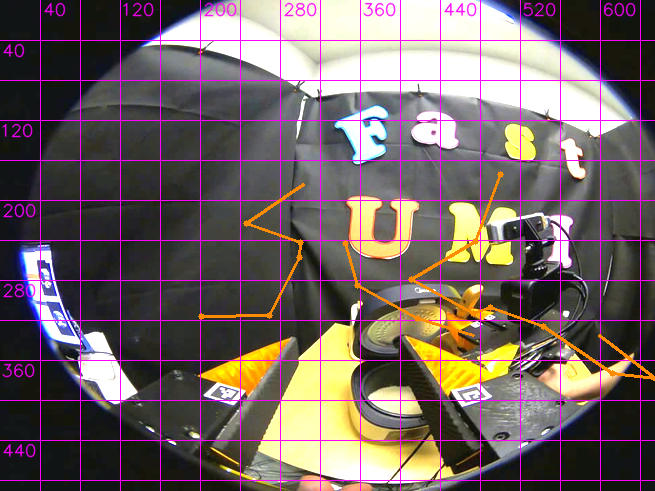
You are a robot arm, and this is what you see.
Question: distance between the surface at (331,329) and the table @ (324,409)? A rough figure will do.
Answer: 409 mm

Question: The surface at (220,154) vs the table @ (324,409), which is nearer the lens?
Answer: the table @ (324,409)

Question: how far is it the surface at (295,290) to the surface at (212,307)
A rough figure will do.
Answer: 463 mm

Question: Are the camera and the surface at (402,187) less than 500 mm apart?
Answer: no

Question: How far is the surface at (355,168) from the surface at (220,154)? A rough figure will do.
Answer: 614 mm

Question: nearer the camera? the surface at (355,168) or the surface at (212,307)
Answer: the surface at (212,307)

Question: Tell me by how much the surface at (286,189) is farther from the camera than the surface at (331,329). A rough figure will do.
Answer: 228 mm

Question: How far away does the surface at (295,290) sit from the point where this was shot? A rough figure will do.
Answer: 1087 mm

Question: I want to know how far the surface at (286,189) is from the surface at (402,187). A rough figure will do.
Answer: 541 mm

